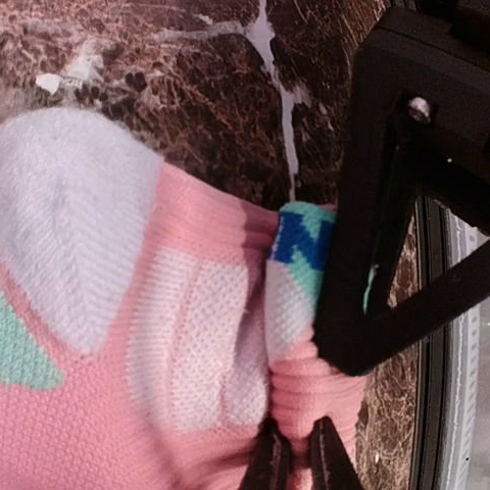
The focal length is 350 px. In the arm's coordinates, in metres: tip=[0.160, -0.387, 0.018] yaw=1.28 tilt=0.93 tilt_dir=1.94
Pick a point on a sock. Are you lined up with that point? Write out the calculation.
Sock: pixel (121, 364)
Where the gripper would land if lowered straight down: (278, 424)
Offset right in the picture ≈ -0.048 m
Offset up in the picture ≈ 0.028 m
Picture right, in the arm's axes = (cos(yaw), sin(yaw)) = (cos(1.28), sin(1.28)) = (0.287, 0.958)
Picture up, in the arm's axes = (-sin(yaw), cos(yaw)) = (-0.958, 0.287)
Move = offset right · picture right + offset up · picture up = -0.048 · (0.287, 0.958) + 0.028 · (-0.958, 0.287) = (-0.041, -0.038) m
Goal = tip + move = (0.160, -0.387) + (-0.041, -0.038) = (0.119, -0.425) m
Length of the move = √((-0.041)² + (-0.038)²) = 0.056 m
Lined up (within 0.02 m)? 0.056 ≥ 0.02, so no
